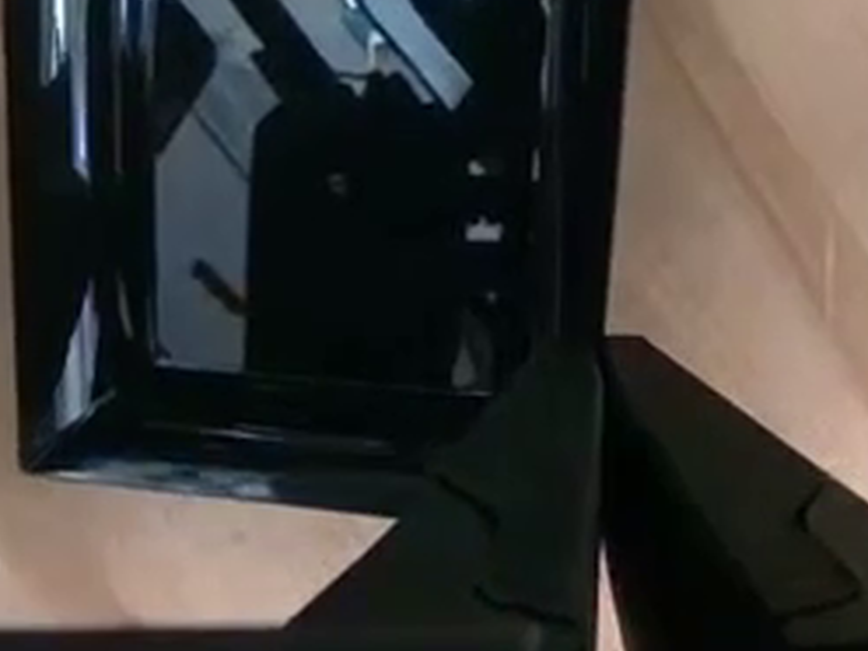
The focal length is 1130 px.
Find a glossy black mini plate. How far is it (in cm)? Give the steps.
Position in the image: (320, 54)
Edge pixels: (13, 189), (615, 200)
Size in pixels = √((615 − 13)² + (200 − 189)²) = 602 px
Physical size ≈ 6.7 cm
Distance = focal length × physical size ÷ size in pixels = 1130 × 6.7 ÷ 602 = 12.6 cm
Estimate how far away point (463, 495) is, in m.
0.072
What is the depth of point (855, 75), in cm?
11.5
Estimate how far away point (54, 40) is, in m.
0.123
